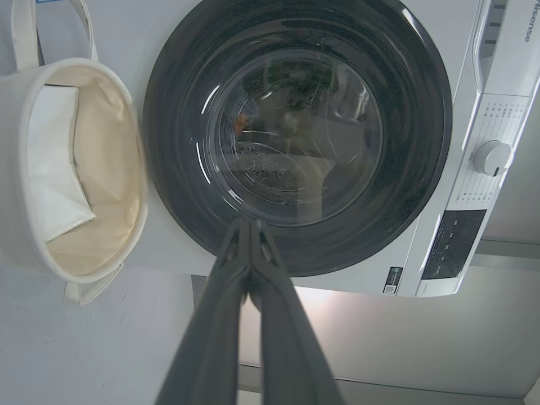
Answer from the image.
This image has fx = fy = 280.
The 3D distance between pixel 379,206 and pixel 171,182 comes to 14.0 in.
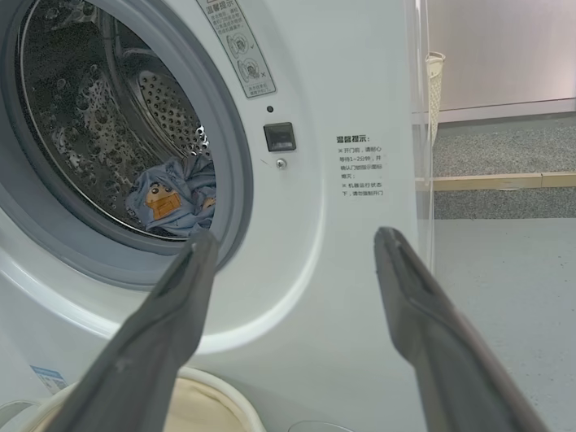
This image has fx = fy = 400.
The 3D distance between pixel 329,237 and pixel 327,72 comes to 5.0 in.
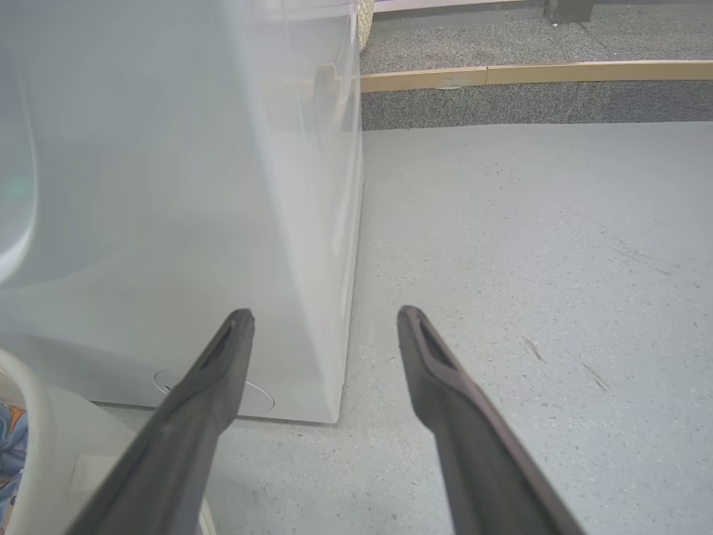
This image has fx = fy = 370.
The 3D distance between pixel 356,402 and pixel 627,290 comes to 14.9 in.
